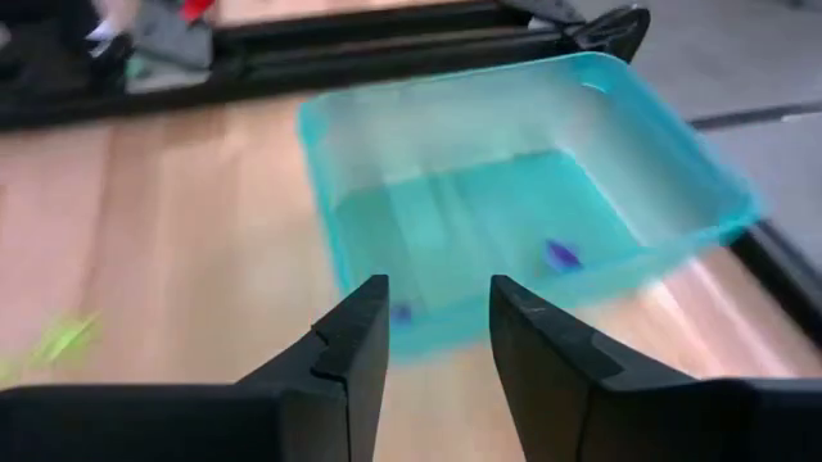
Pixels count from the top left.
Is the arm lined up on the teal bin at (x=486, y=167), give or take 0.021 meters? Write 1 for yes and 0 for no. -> 0
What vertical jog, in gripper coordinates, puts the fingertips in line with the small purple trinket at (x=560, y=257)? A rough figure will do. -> 4 centimeters down
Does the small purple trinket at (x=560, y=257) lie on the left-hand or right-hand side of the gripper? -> right
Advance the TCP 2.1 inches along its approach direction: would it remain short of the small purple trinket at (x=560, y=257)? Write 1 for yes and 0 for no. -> 1
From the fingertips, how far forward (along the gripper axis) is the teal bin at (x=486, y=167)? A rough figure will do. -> 18 centimeters
